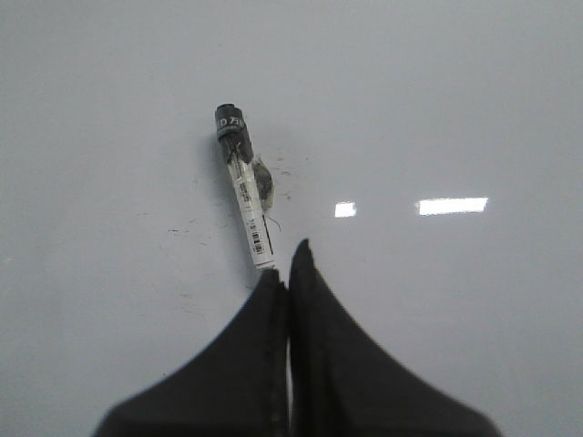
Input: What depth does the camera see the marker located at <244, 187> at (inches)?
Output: 11.8 in
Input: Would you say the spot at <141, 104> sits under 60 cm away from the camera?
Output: Yes
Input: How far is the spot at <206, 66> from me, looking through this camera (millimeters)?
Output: 338 mm
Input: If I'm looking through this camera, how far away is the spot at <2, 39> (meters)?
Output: 0.344 m
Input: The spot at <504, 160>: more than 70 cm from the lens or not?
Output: No
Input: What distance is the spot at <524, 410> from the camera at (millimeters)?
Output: 306 mm
